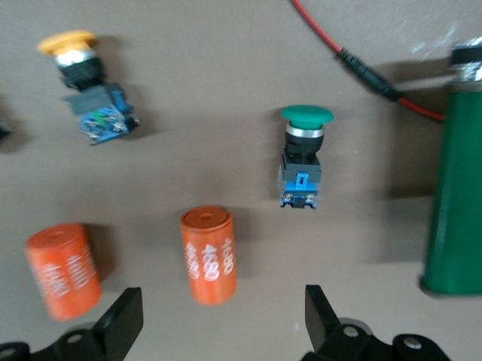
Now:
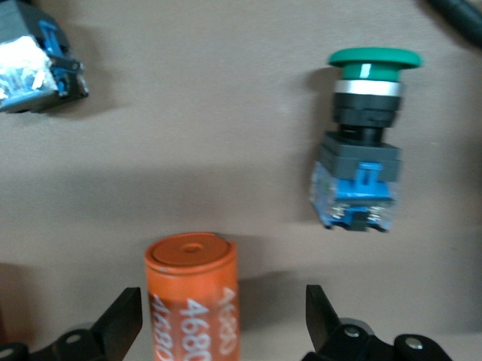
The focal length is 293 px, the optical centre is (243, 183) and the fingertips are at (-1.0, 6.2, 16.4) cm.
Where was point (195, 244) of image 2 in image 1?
[209, 214]
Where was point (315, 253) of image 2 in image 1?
[279, 217]
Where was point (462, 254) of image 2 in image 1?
[374, 217]
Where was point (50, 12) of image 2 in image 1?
[114, 77]
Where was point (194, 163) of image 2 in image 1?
[205, 165]
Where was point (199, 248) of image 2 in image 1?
[211, 216]
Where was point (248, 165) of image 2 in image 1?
[238, 166]
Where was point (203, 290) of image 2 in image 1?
[214, 240]
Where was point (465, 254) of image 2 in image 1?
[376, 217]
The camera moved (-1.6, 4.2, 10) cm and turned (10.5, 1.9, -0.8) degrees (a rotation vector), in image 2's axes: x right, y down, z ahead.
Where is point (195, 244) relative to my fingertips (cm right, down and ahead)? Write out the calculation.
Same point in image 1: (209, 214)
Lens distortion: small, but there's too little parallax to triangulate reliably
Estimated depth: about 15.2 cm
Right of the camera = (x - centre x) * depth / focal length = (195 - 243) * 15.2 / 293 = -2.5 cm
Down from the camera = (y - centre y) * depth / focal length = (244 - 183) * 15.2 / 293 = 3.2 cm
Offset = (right, down, depth) - fingertips = (-2.5, 3.2, 15.2) - (-1.0, 6.2, 16.4) = (-1.5, -3.0, -1.2) cm
Between the fingers? no
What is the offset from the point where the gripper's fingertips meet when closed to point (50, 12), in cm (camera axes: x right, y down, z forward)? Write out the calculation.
Same point in image 1: (114, 77)
Lens distortion: small
With the camera's turn undone = (114, 77) rotated by (-10.5, -1.9, 0.8) degrees = (110, 132)
Parallax in y = 132 - 12 = 120 px
Pixels from centre = 132 - 183 = -51 px
Depth = (focal length * move down - pixels from centre * move ahead) / parallax = (293 * 4.2 - (-51) * 10) / 120 = (1230.6 - (-510)) / 120 = 1740.6 / 120 = 14.5 cm
Right of the camera: about -9.7 cm
Down from the camera: about -8.6 cm
Offset = (right, down, depth) - fingertips = (-9.7, -8.6, 14.5) - (-1.0, 6.2, 16.4) = (-8.7, -14.8, -1.9) cm
Between the fingers? no
